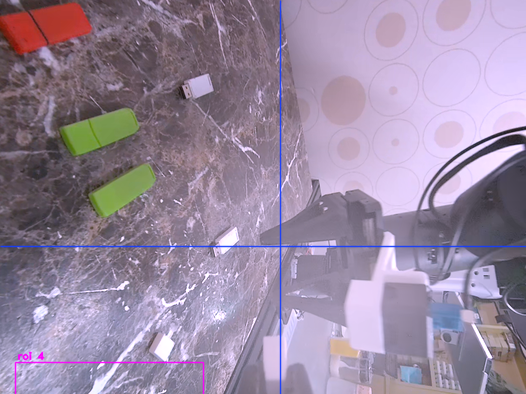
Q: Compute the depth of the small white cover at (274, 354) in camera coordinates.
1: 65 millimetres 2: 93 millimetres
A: 2
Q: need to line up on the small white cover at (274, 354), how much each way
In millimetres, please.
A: 0 millimetres right / 9 millimetres up.
